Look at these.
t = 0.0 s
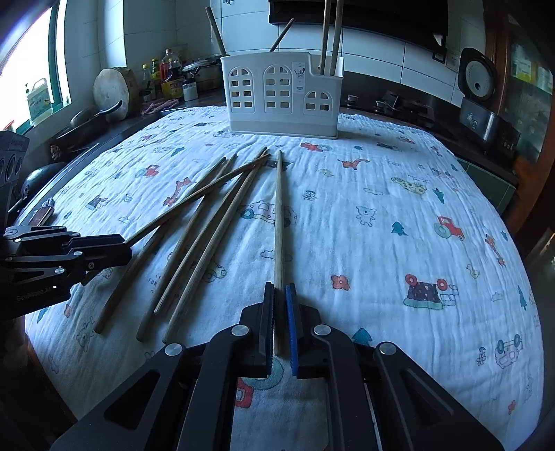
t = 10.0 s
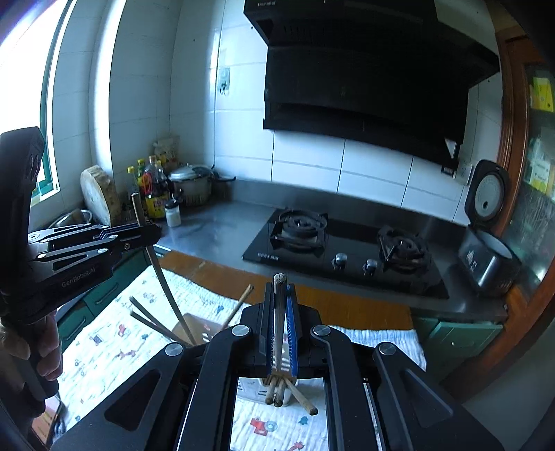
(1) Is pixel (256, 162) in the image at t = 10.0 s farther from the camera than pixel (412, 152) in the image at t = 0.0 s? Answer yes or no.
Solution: Yes.
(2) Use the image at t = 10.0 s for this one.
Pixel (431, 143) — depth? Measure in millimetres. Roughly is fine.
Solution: Roughly 668 mm.
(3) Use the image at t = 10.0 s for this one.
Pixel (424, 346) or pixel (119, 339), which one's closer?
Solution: Pixel (119, 339).
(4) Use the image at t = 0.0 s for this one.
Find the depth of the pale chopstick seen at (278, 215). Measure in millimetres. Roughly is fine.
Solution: Roughly 173 mm.
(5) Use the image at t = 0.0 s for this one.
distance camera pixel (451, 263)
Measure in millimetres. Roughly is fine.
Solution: Roughly 140 mm.
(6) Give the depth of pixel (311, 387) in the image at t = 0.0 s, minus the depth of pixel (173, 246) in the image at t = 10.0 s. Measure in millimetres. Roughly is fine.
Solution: -622 mm.
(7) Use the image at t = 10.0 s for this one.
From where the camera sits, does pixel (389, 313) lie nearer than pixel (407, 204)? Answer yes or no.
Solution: Yes.
